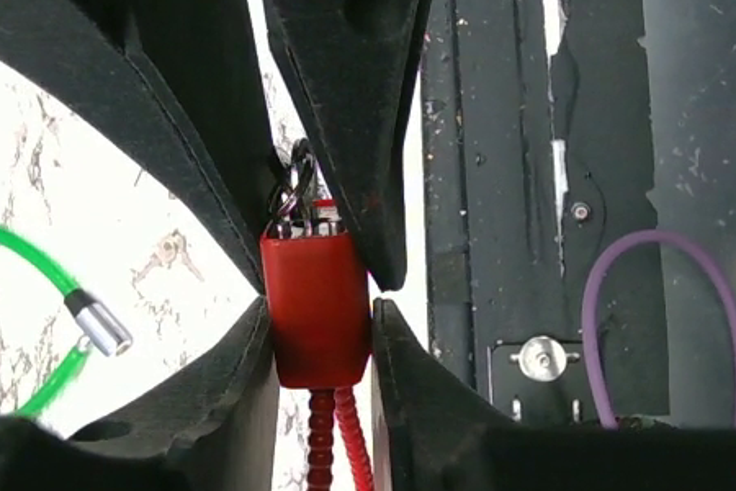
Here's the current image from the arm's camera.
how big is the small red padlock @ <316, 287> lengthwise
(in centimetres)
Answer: I make the small red padlock @ <316, 287> about 3.2 centimetres.
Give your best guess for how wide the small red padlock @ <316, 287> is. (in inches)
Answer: 0.7 inches or so.
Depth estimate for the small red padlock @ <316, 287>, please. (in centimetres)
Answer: Estimated at 11.8 centimetres.
